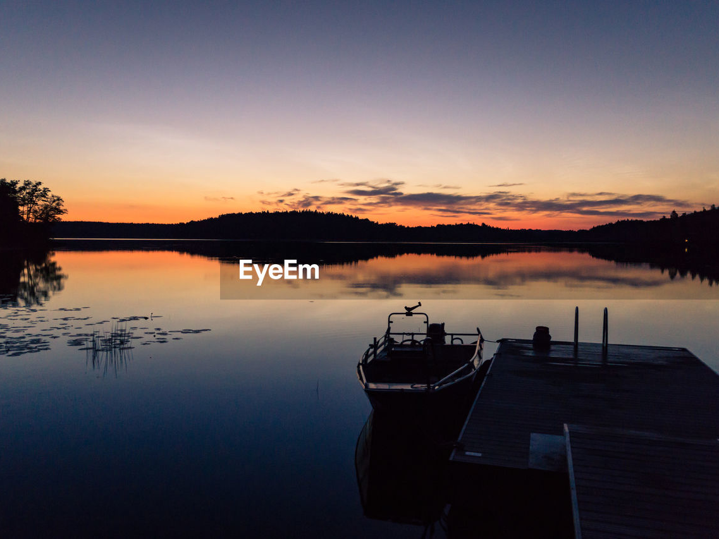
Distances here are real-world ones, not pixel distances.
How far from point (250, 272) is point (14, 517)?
5527 centimetres

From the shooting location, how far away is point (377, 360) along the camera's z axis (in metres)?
15.0

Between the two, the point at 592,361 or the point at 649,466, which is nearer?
the point at 649,466

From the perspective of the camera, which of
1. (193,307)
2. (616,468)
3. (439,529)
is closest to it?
(616,468)

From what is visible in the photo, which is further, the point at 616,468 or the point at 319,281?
the point at 319,281

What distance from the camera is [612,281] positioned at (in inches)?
2304

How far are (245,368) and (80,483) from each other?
10.1 meters

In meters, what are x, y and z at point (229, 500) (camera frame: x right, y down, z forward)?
(-2.93, 5.20, 10.10)

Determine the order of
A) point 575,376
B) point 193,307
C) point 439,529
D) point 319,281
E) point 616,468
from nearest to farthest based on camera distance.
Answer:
1. point 616,468
2. point 439,529
3. point 575,376
4. point 193,307
5. point 319,281

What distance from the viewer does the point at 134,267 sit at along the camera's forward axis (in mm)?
67736

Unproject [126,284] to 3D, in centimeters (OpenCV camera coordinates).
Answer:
(-2477, 165, 4732)

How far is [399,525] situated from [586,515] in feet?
13.9

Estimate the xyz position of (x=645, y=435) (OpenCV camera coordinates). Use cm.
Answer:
(552, 321, 902)

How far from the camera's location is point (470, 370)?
45.0ft

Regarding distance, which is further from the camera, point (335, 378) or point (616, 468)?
point (335, 378)

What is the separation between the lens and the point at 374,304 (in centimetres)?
3830

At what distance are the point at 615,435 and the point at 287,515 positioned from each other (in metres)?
6.91

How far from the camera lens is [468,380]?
13338 millimetres

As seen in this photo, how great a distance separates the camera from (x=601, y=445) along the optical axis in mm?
8687

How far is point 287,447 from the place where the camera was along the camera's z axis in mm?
12962

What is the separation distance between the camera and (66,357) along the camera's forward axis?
19614 mm

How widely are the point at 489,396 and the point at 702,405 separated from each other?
560 cm

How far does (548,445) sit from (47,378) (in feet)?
57.8
